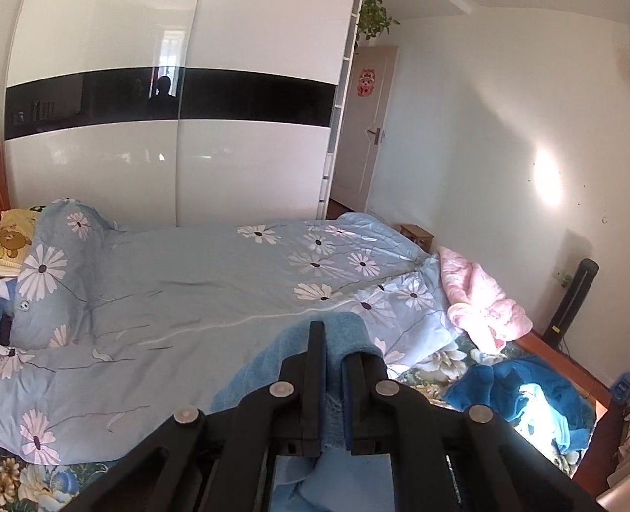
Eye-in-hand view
**Give the pixel coordinates of the dark blue cloth.**
(502, 391)

**Give a pixel on the light blue daisy quilt, and its distance along the optical axis in inches.**
(191, 288), 39 inches

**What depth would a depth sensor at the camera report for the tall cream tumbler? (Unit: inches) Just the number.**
tall cream tumbler not visible

